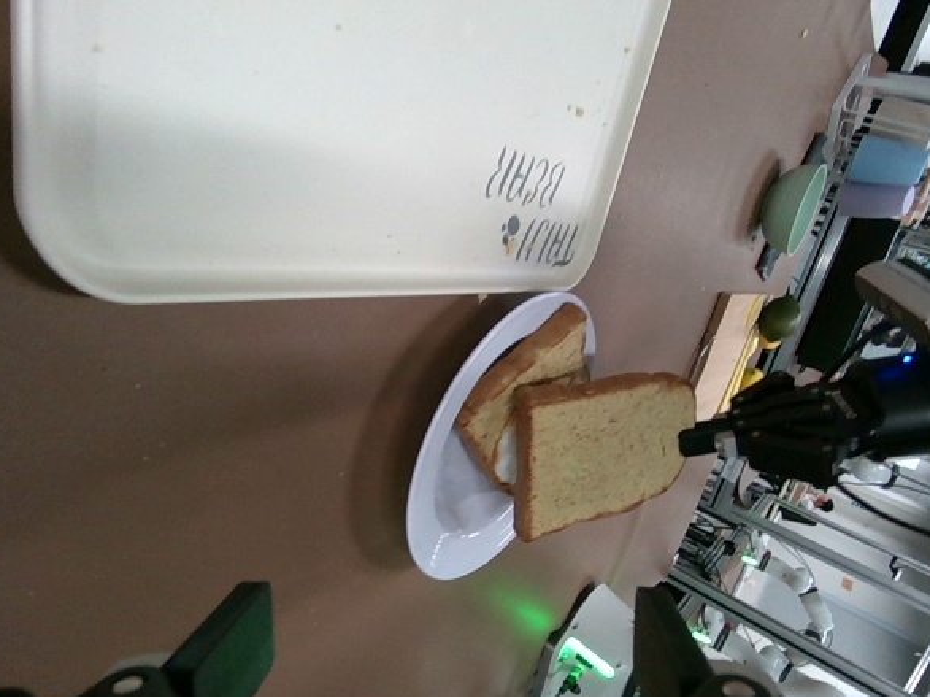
Prompt: Is the hand placed to the left of the slice?
Response: yes

Prompt: Would a person carrying the plate @ (459, 512) over to the slice have to move it toward the right or the left side of the photo?
Response: right

